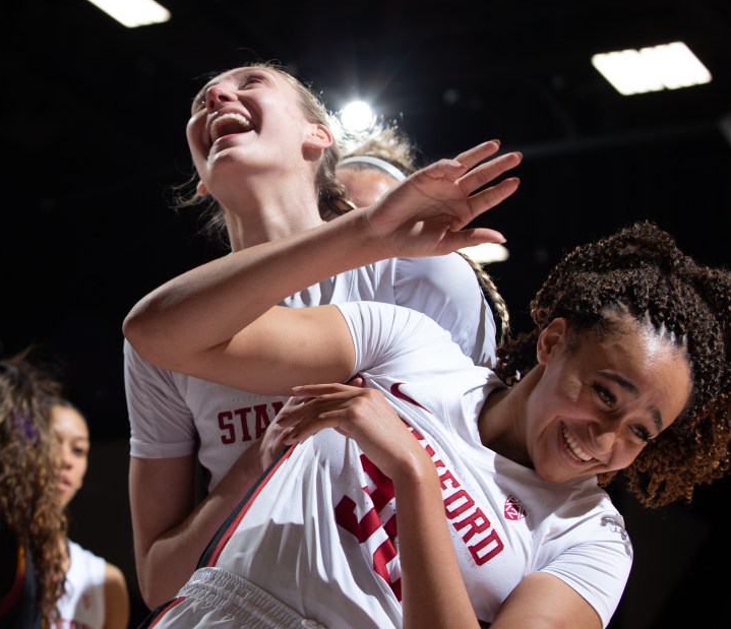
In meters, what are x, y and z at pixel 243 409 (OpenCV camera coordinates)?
(-0.19, 0.14, 1.70)

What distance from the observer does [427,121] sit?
558 centimetres

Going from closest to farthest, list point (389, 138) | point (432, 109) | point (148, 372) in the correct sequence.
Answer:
1. point (148, 372)
2. point (389, 138)
3. point (432, 109)

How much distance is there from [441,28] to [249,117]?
126 inches

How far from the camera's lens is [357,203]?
228 cm

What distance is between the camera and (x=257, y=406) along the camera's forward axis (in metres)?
1.70

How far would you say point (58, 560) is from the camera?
3.17 metres

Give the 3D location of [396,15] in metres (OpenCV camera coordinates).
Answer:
(0.13, -1.30, 4.84)

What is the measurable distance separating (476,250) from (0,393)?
346cm

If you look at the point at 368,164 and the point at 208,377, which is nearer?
the point at 208,377

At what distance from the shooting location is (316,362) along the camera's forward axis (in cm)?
147

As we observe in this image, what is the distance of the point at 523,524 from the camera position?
144 centimetres

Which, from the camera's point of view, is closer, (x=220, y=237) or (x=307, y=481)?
(x=307, y=481)

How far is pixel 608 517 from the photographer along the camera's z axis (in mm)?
1502

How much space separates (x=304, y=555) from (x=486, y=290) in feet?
2.74

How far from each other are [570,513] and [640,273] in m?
0.34

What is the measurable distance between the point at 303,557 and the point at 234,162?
671 mm

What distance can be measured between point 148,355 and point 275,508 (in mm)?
257

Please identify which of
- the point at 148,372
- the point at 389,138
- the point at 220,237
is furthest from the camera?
the point at 389,138

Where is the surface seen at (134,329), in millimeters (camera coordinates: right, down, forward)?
(-295, 19, 1427)

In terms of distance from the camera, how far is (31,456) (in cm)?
314

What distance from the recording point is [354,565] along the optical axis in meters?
1.35

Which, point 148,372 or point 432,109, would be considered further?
point 432,109
